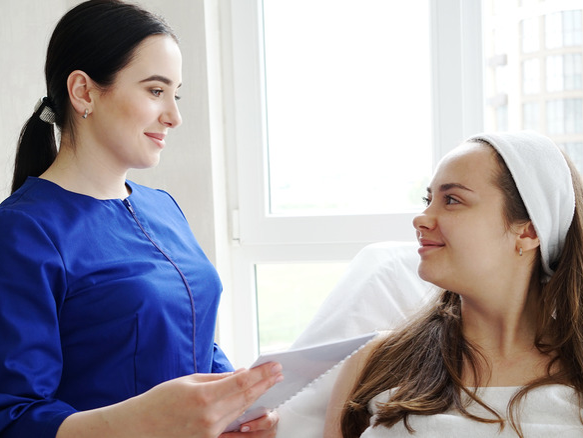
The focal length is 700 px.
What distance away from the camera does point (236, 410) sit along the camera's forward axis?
1053 mm

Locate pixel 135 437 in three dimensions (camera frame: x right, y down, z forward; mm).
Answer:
(-238, 333, 1066)

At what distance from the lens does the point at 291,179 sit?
8.32ft

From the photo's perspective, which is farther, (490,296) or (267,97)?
(267,97)

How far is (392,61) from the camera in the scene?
2.44m

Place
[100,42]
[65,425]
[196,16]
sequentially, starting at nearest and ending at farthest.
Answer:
[65,425]
[100,42]
[196,16]

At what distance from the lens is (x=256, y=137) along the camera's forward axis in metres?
2.48

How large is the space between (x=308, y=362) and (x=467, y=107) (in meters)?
1.48

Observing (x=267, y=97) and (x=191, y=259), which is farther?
(x=267, y=97)

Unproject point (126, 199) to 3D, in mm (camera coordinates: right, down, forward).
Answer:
(-340, -40, 1437)

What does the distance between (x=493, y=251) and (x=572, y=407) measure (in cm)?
33

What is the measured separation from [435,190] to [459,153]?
0.09m

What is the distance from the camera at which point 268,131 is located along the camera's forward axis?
2534 mm

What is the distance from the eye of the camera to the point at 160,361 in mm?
1317

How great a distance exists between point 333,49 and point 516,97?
64 cm

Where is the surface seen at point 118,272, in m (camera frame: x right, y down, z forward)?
(-0.32, 0.10, 1.28)

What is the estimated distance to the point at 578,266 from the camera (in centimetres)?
149

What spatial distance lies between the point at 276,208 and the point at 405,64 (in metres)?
0.67

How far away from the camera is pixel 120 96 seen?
133cm

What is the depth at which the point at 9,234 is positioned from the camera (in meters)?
1.15

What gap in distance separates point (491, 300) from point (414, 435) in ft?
1.11

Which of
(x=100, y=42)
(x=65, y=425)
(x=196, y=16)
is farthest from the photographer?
(x=196, y=16)

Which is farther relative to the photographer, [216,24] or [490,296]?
[216,24]
